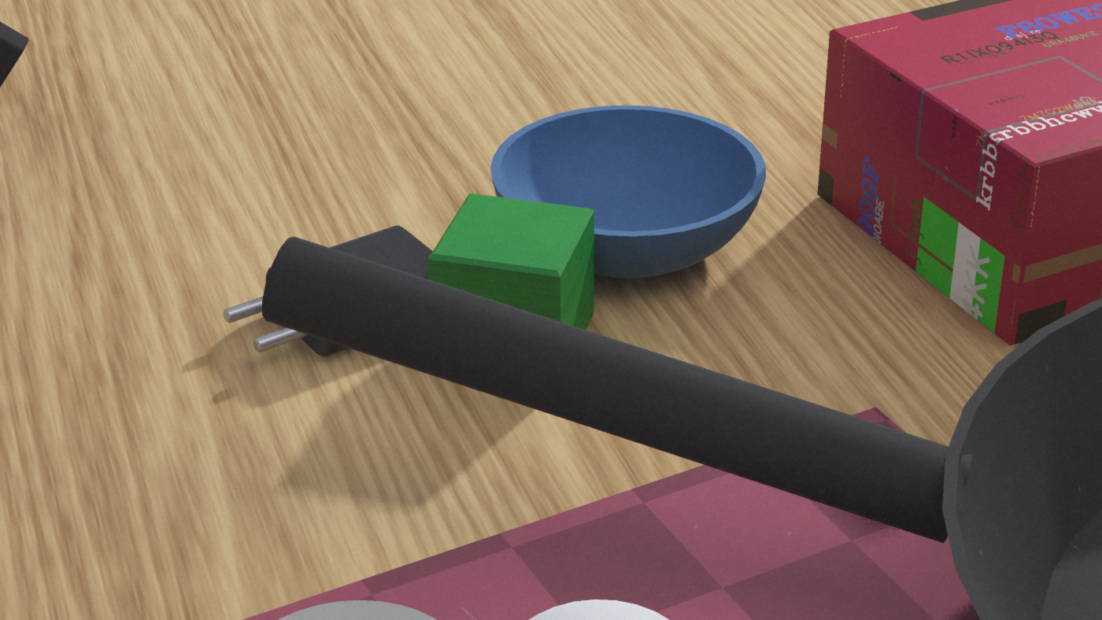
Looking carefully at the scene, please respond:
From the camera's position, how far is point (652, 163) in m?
0.654

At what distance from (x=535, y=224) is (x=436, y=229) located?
0.081m

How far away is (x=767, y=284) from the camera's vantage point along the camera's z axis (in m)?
0.613

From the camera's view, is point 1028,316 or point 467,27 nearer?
point 1028,316

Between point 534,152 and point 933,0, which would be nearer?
point 534,152

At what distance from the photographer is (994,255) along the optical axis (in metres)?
0.578

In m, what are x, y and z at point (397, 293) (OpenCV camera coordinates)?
(-0.037, -0.004, 0.477)

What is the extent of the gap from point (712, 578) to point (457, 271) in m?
0.119

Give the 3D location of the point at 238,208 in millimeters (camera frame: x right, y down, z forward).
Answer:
(-103, -33, 656)

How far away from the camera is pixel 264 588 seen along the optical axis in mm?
494

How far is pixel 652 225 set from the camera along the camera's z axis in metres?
0.637

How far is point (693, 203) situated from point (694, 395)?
0.186 meters

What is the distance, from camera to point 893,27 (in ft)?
2.059

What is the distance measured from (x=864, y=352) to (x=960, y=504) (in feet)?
0.448

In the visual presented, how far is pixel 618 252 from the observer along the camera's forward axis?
588mm

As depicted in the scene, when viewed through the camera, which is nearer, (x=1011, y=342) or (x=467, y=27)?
(x=1011, y=342)

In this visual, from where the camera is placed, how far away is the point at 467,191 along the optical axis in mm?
664
